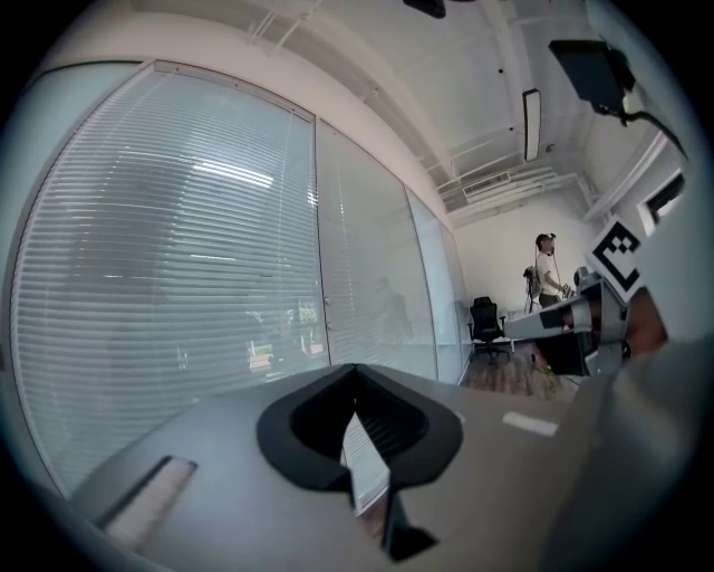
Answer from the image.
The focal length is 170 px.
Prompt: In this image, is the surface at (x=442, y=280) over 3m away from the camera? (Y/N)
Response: N

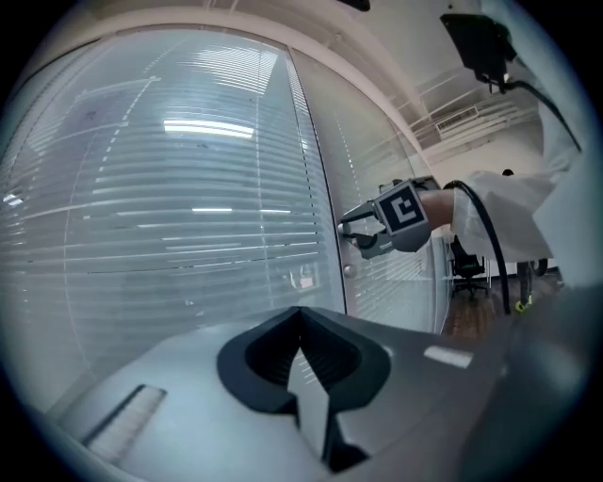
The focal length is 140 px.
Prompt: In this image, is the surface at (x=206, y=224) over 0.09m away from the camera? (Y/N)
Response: Y

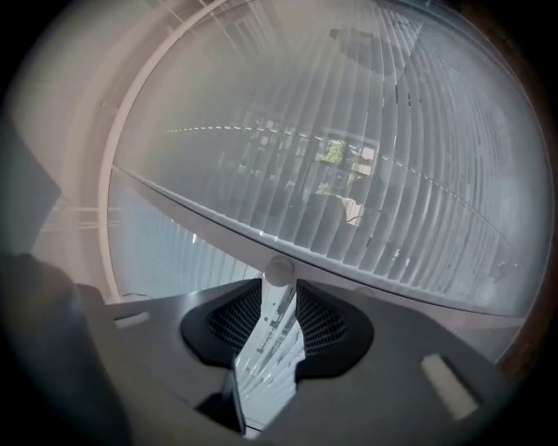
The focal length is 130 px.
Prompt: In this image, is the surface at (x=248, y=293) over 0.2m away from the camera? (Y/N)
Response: N

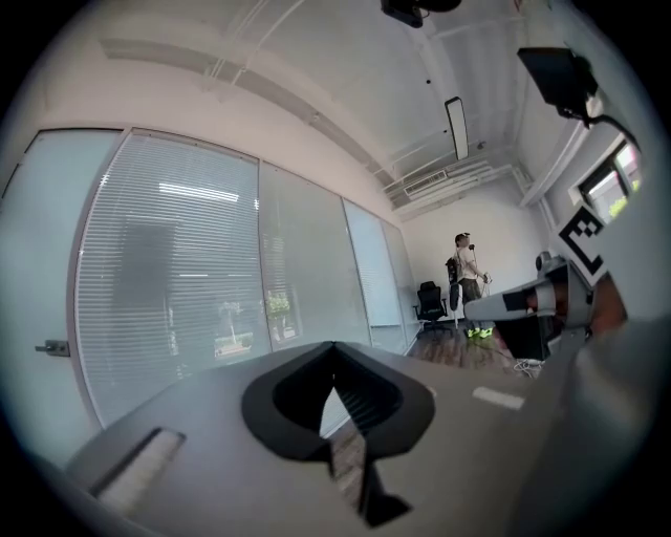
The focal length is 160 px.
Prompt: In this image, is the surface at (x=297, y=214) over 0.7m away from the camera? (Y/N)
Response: Y

